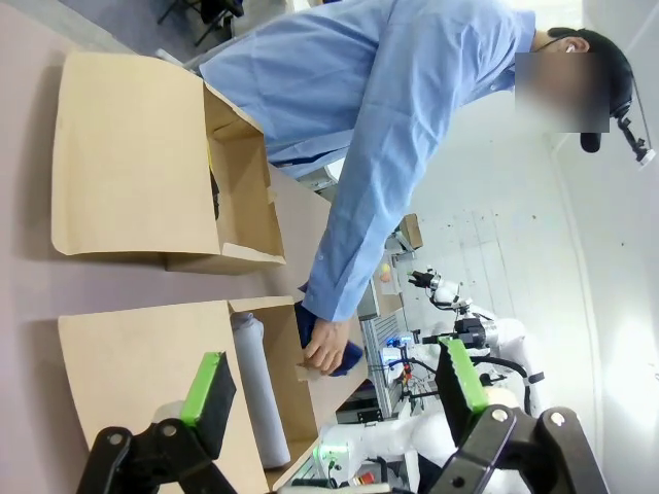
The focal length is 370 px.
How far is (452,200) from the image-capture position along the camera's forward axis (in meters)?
3.733

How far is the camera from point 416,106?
51.9 cm

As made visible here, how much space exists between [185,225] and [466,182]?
3.765m

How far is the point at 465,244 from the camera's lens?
3631 mm

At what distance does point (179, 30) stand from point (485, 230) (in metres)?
3.226

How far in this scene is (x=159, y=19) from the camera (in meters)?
1.581

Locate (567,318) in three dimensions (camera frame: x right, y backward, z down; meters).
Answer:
(2.387, -3.172, 0.661)

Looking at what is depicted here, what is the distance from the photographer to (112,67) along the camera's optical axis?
31.6cm

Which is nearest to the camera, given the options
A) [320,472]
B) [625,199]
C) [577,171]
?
[320,472]

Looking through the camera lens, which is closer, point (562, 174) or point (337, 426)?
point (337, 426)

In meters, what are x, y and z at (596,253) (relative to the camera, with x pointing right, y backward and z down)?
(2.554, -2.931, 0.011)

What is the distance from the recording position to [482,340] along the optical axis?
1.010m

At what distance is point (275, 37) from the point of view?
0.601 metres

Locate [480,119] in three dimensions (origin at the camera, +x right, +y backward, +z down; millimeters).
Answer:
(1630, -3637, -1431)

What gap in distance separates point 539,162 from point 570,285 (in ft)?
4.392

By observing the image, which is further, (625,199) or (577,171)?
(577,171)

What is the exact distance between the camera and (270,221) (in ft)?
1.925

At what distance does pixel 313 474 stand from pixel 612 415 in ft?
11.218

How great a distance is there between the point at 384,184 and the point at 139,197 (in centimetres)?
35.9

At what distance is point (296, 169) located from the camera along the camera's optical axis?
90.8 cm

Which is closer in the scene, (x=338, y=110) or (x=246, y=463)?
(x=246, y=463)

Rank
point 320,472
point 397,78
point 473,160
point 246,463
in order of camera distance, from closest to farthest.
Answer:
1. point 246,463
2. point 397,78
3. point 320,472
4. point 473,160

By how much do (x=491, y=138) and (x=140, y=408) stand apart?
4138 mm
